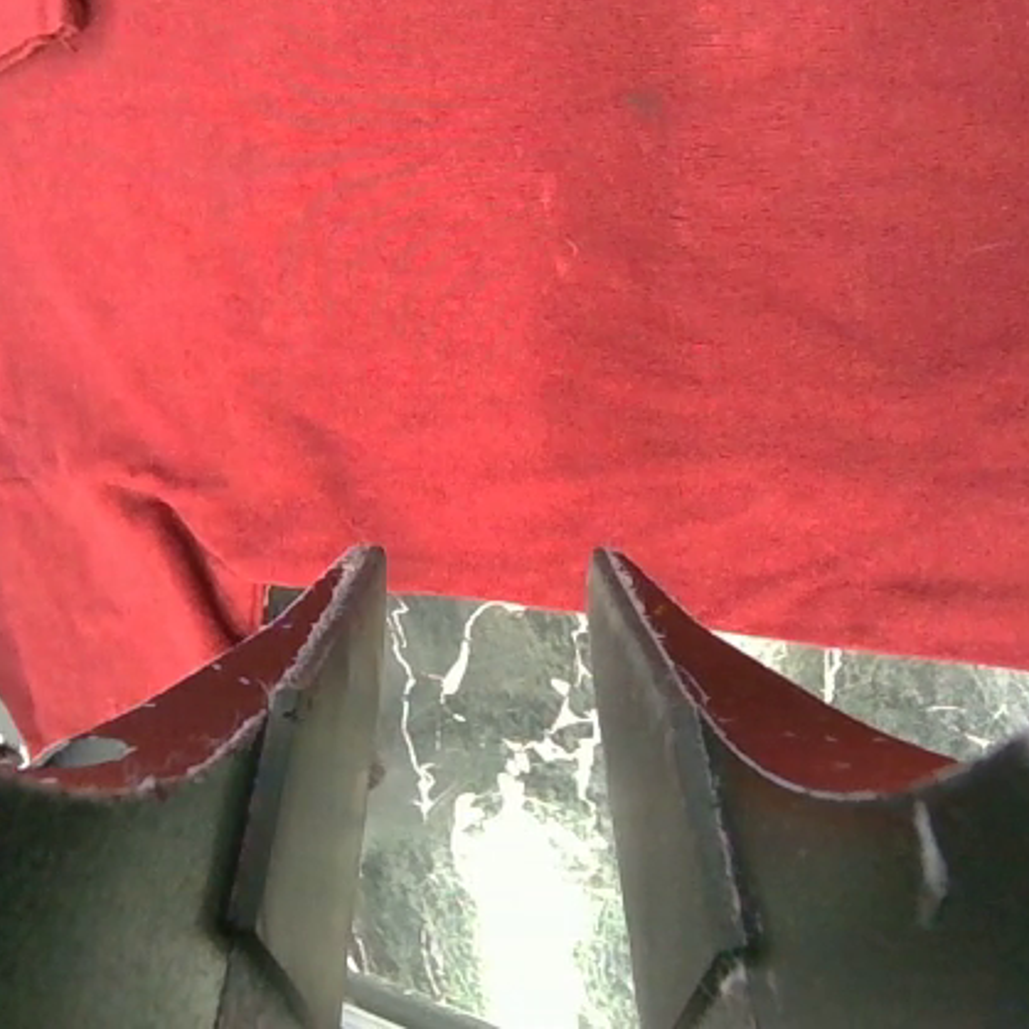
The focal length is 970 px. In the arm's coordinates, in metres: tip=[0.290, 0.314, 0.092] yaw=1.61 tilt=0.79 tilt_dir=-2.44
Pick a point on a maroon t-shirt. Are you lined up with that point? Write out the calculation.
Maroon t-shirt: pixel (771, 222)
Going straight down, the gripper lands at: (673, 455)
Offset right in the picture ≈ 0.019 m
Offset up in the picture ≈ 0.050 m
Picture right, in the arm's axes = (cos(yaw), sin(yaw)) = (cos(1.61), sin(1.61)) = (-0.039, 0.999)
Picture up, in the arm's axes = (-sin(yaw), cos(yaw)) = (-0.999, -0.039)
Move = offset right × picture right + offset up × picture up = 0.019 × (-0.039, 0.999) + 0.050 × (-0.999, -0.039) = (-0.051, 0.017) m
Target = tip + move = (0.290, 0.314) + (-0.051, 0.017) = (0.239, 0.331) m
Length of the move = √((-0.051)² + 0.017²) = 0.054 m
Lined up (within 0.02 m)? 0.054 ≥ 0.02, so no
